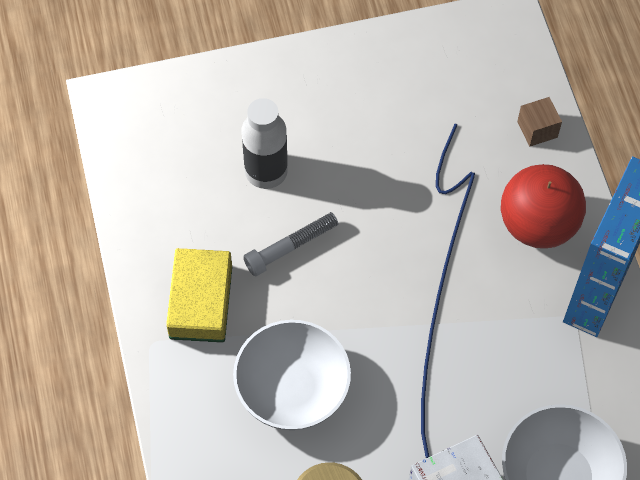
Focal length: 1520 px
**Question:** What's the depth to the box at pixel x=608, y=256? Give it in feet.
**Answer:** 4.4 ft.

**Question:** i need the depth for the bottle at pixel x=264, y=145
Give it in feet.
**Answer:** 4.9 ft.

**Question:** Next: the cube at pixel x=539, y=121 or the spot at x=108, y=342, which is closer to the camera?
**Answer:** The cube at pixel x=539, y=121.

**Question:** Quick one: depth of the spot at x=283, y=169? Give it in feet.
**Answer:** 5.1 ft.

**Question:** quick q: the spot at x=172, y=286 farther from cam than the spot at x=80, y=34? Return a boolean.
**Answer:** False

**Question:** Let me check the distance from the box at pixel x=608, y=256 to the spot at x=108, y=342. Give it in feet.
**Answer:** 3.8 ft.

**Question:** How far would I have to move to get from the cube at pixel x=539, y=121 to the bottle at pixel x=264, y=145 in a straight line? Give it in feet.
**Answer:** 1.0 ft.

